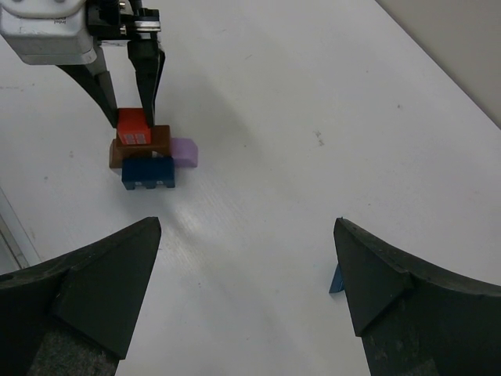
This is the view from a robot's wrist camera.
Prompt: Swinging the camera to the left, is the blue block at column 149, row 172 lost from view earlier or later than the middle of the current shot?
Response: later

Prompt: From the camera's view, which side of the purple block at column 185, row 152, right or left, is nearer to the gripper?
Response: right

